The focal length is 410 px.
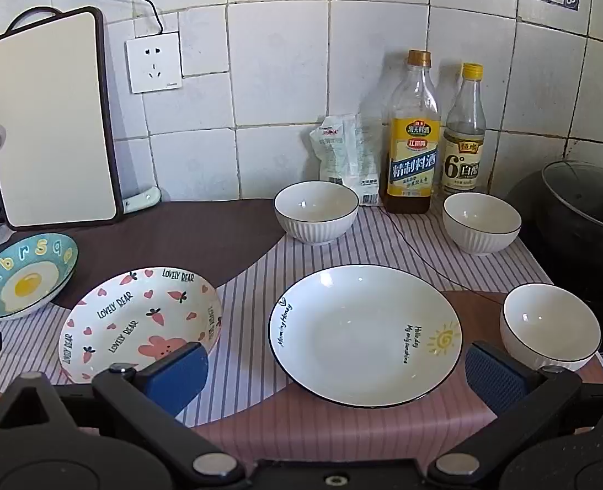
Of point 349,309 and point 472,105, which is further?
point 472,105

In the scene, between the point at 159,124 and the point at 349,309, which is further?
the point at 159,124

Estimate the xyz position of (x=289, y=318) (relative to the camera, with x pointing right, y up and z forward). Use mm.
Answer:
(-14, -79, 441)

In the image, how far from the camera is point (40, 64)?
0.525 m

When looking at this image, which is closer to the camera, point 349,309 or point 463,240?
point 349,309

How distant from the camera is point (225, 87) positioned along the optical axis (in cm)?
59.7

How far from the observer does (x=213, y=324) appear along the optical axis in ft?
1.392

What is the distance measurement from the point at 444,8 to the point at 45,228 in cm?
76.5

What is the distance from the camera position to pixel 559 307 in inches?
15.52

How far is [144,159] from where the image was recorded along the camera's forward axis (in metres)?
0.661

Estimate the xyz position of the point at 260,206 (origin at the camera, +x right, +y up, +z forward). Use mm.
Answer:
(-68, 63, 675)

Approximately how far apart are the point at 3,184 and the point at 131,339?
0.460m

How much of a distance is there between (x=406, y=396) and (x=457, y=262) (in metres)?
0.252

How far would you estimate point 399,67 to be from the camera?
0.576 meters

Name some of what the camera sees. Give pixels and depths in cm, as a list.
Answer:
- white ribbed bowl [550,326]: 39.5 cm
- small yellow sun [442,339]: 40.0 cm

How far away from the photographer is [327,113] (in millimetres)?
624

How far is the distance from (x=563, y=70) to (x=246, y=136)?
55.7 cm

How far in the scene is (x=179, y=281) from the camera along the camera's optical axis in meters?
0.483
